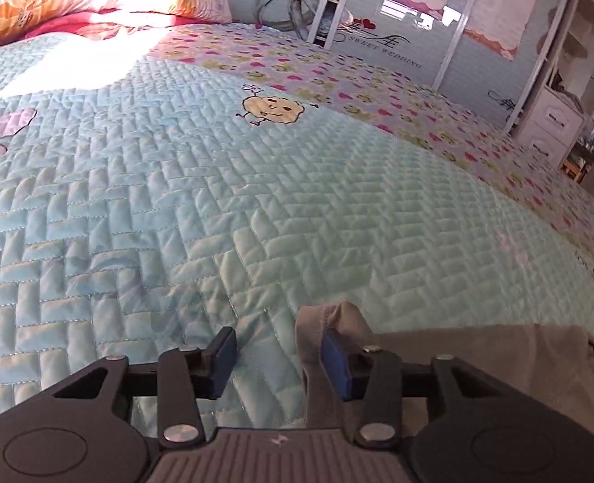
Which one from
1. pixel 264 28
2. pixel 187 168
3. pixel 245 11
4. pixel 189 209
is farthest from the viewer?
pixel 245 11

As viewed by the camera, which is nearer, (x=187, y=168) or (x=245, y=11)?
(x=187, y=168)

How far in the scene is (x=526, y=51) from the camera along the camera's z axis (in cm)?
138.7

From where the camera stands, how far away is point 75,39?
1.499ft

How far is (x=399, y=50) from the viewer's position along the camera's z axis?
166.3 cm

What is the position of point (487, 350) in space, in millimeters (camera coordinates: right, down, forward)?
(130, 72, 191)

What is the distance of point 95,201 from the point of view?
196 millimetres

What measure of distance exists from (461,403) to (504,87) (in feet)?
7.142

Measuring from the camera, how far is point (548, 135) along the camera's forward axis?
61.79 inches

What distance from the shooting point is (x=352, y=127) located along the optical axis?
0.426 m

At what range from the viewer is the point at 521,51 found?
1402 millimetres

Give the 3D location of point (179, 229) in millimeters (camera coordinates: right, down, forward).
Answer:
(-73, -8, 200)

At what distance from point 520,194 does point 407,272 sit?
18.19 inches

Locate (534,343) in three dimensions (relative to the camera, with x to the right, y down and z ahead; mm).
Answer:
(186, 76, 202)

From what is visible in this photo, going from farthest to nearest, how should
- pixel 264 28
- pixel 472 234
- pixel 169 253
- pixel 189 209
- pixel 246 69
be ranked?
pixel 264 28 > pixel 246 69 > pixel 472 234 > pixel 189 209 > pixel 169 253

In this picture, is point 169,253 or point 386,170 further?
point 386,170

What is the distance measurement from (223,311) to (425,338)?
11.8cm

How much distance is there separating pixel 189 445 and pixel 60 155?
0.269 meters

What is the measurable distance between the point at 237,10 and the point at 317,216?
2.158 m

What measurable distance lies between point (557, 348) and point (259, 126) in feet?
1.192

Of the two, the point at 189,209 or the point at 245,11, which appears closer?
the point at 189,209

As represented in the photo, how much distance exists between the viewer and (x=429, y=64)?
5.448 ft

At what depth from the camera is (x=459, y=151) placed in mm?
554
